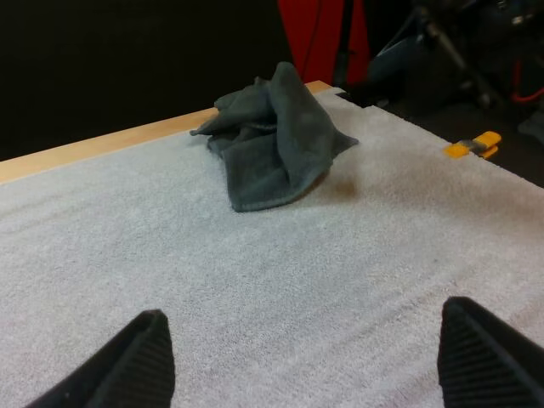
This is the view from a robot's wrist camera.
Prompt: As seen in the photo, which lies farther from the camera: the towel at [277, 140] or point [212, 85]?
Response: point [212, 85]

